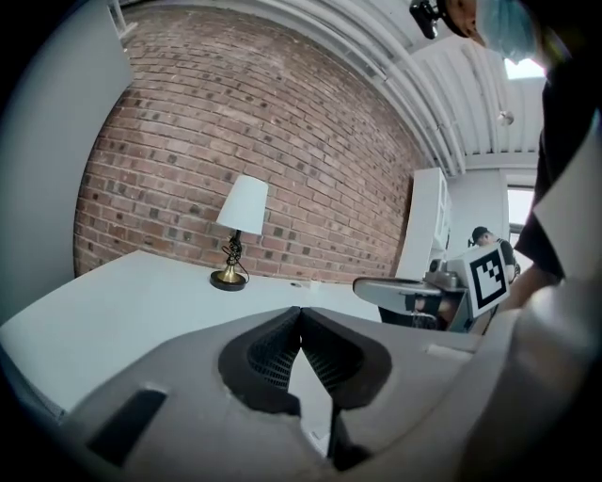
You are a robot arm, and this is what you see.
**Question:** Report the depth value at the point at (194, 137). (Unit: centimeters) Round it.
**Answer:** 44 cm.

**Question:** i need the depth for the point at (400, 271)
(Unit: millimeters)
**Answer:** 1104 mm.

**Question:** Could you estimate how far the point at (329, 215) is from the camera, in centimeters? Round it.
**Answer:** 79 cm.

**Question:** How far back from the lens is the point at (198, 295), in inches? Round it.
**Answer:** 13 in.

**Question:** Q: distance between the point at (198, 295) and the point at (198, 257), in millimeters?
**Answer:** 249 mm.

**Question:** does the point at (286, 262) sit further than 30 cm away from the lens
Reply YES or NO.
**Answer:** YES.

